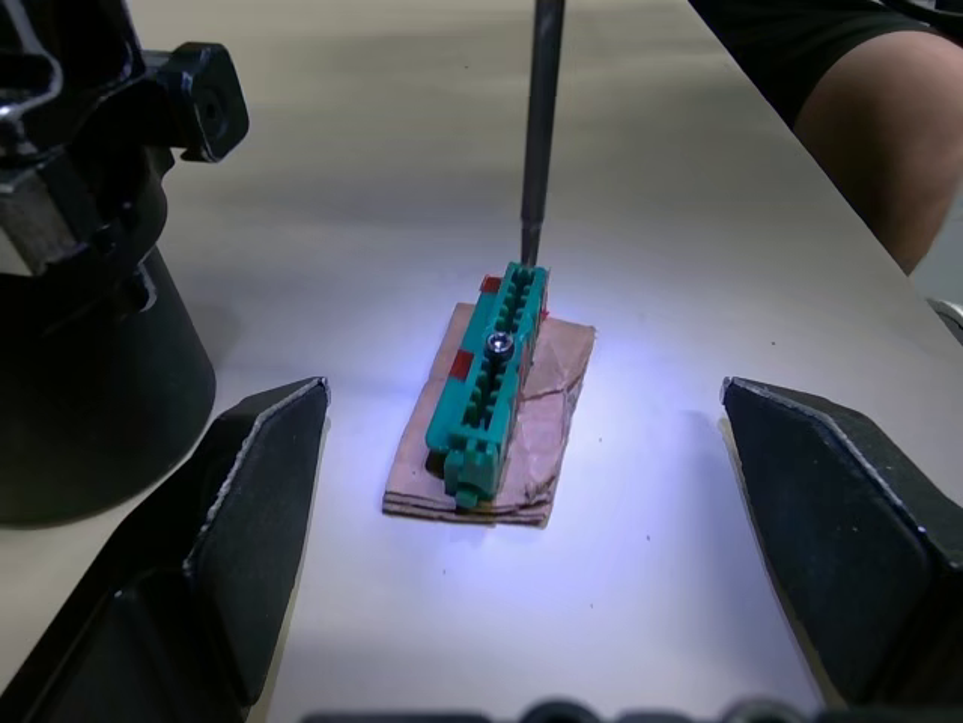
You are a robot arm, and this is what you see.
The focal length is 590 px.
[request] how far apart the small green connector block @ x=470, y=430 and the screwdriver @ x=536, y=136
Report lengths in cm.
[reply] My estimate is 4.3 centimeters.
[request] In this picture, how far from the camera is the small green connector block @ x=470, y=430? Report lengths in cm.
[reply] It's 9.0 centimeters away.
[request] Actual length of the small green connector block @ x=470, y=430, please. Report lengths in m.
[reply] 0.043 meters.
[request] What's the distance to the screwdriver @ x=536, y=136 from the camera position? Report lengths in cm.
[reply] Estimated at 8.1 centimeters.
